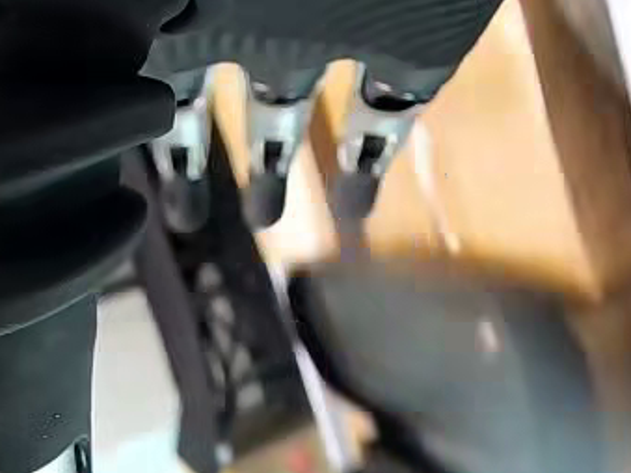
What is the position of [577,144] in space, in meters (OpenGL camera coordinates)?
(0.114, 0.040, -0.288)

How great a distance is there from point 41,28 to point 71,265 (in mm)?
24

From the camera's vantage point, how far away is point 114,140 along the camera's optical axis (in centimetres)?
6.0

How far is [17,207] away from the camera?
54mm

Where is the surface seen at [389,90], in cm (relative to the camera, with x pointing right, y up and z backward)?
(1.6, 3.2, -13.5)

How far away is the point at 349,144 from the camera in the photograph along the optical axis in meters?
0.161

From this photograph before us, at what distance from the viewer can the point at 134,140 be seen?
0.064 meters

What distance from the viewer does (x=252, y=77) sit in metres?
0.124

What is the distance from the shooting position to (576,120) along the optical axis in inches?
11.25

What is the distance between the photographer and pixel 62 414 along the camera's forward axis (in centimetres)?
6.9

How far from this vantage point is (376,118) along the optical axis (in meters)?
0.148

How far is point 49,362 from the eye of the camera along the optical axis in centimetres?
6.4

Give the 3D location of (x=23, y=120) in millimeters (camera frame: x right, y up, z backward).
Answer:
(-27, 11, -49)
